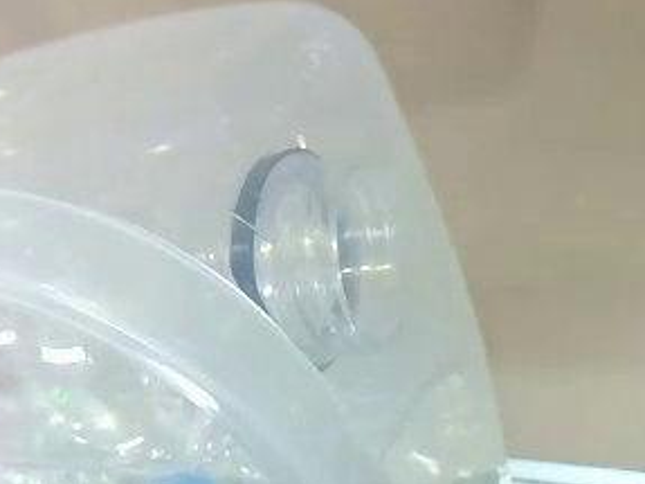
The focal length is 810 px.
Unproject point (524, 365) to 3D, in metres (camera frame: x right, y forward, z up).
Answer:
(0.093, 0.364, -0.056)

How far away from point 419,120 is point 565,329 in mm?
114

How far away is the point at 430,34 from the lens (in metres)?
0.29

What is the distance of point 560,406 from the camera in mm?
371

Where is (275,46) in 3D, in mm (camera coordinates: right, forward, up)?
(-18, 298, 73)

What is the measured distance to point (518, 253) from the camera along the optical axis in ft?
1.08

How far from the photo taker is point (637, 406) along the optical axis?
13.87 inches

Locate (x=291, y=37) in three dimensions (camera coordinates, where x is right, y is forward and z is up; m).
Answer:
(-0.013, 0.298, 0.076)

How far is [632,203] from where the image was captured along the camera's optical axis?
0.30 meters

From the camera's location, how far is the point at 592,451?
1.248 feet

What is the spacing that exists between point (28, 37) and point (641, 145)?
10.42 inches

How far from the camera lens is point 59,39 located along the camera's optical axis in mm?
340

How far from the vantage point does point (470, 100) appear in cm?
29.8

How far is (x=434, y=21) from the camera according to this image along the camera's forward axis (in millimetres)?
285
